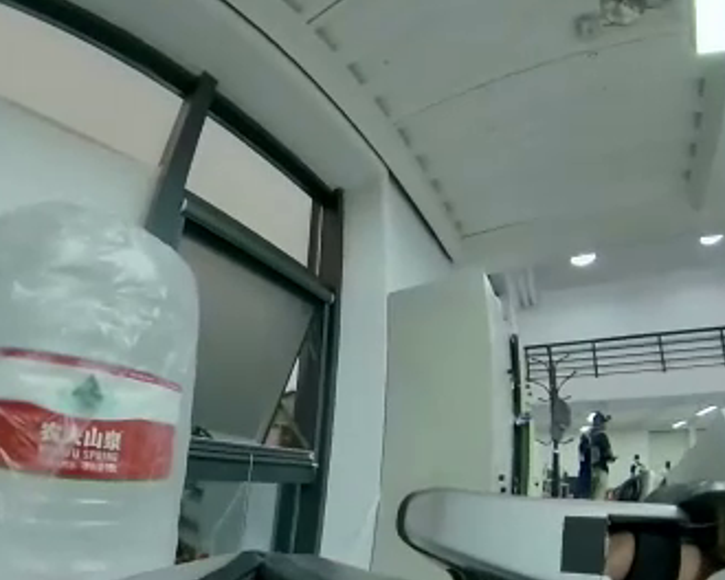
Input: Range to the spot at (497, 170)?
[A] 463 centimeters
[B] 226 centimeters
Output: [B] 226 centimeters
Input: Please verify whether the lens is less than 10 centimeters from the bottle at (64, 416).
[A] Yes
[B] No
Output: [B] No
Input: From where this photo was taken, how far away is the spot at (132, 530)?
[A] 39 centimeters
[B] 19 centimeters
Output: [B] 19 centimeters
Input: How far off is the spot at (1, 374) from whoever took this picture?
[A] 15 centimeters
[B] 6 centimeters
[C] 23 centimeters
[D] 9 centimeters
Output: [A] 15 centimeters
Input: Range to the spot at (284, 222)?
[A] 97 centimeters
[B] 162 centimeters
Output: [B] 162 centimeters
